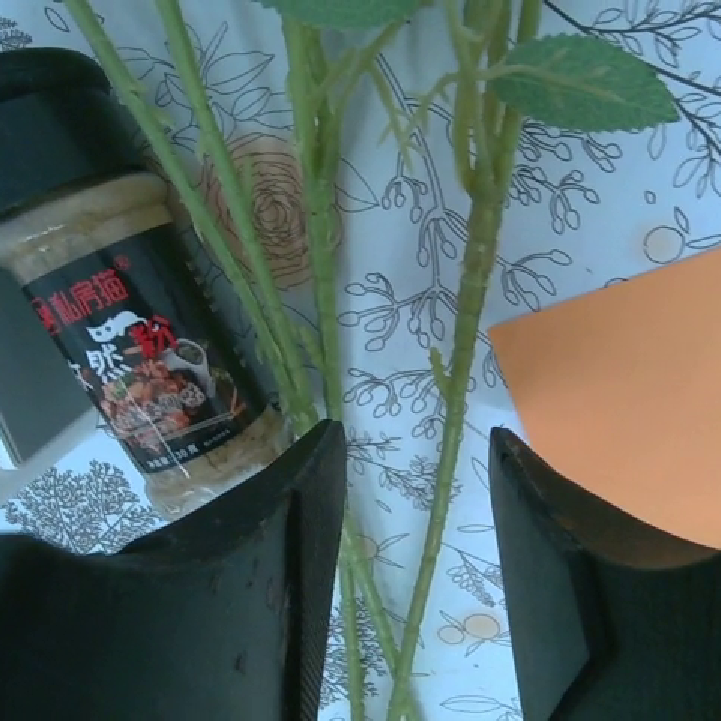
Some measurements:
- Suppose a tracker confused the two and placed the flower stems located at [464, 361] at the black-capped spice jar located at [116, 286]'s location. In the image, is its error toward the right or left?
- left
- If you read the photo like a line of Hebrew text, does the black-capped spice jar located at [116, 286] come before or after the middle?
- after
